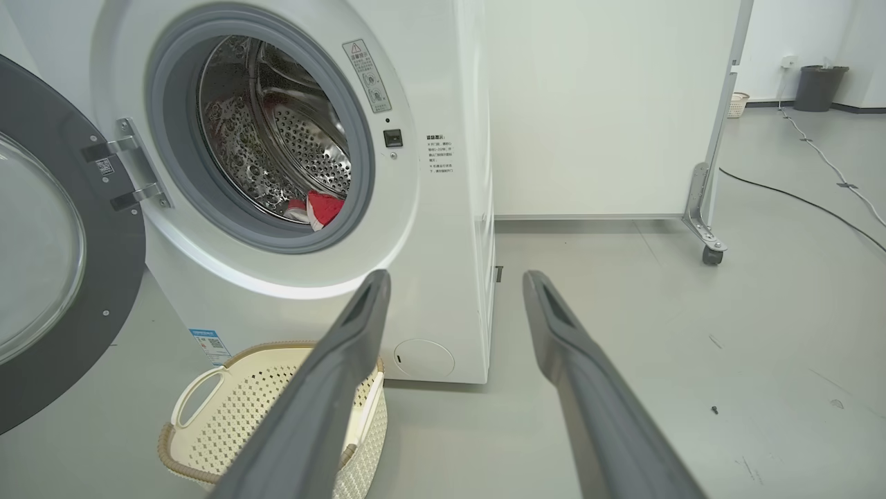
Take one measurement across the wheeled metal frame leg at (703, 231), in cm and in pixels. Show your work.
Actual size ≈ 23.4 cm
Edge pixels: (692, 175), (710, 264)
Apparent size = sqrt((710 - 692)^2 + (264 - 175)^2) = 91 px
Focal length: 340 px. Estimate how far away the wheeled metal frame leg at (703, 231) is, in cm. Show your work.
Distance = focal length * actual size / apparent size = 340 * 23.4 / 91 = 87.4 cm
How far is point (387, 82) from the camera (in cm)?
36.6
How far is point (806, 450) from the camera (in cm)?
46.1
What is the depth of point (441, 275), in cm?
47.2
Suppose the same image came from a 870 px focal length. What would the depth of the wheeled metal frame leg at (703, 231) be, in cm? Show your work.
Distance = focal length * actual size / apparent size = 870 * 23.4 / 91 = 223.7 cm
